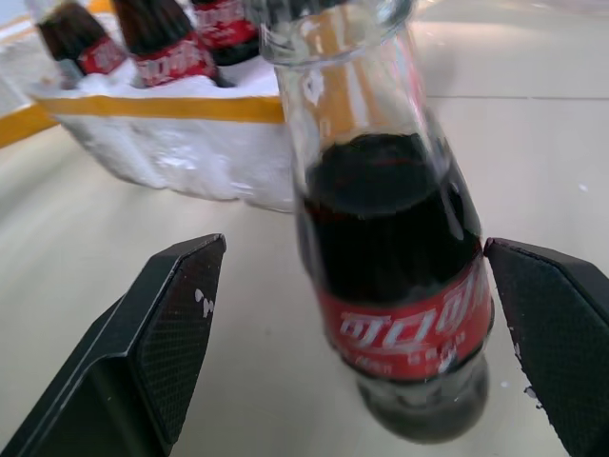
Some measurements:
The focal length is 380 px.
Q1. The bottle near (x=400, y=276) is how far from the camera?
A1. It's about 9.0 centimeters away.

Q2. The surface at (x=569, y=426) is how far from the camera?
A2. It's about 6.7 centimeters away.

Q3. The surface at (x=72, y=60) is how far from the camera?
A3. It's about 28.6 centimeters away.

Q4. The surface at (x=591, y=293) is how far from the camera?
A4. It's about 6.4 centimeters away.

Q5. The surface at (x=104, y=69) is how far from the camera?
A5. It's about 29.8 centimeters away.

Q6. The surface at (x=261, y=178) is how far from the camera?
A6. It's about 25.7 centimeters away.

